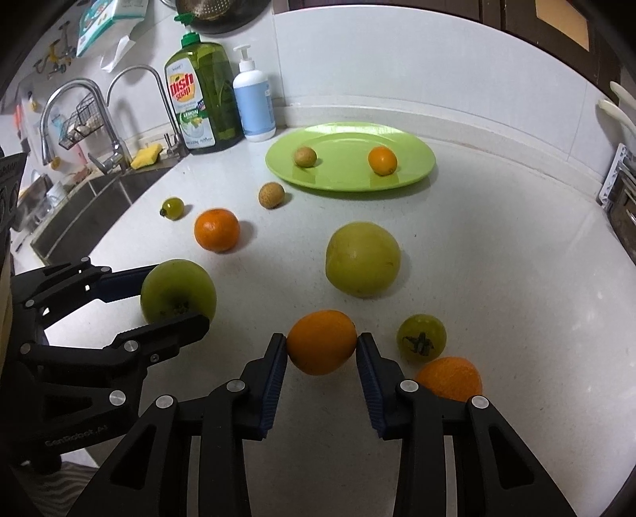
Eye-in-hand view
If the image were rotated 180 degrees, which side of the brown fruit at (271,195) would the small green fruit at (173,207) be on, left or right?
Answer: right
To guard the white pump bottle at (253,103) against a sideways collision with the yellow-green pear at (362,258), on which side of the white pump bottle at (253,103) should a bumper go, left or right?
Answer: right
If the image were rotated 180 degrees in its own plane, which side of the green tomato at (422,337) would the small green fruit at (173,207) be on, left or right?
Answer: right
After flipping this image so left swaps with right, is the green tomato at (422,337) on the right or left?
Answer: left
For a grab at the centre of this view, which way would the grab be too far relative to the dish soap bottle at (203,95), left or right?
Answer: right
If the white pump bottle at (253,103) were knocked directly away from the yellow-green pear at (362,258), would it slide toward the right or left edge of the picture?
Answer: left
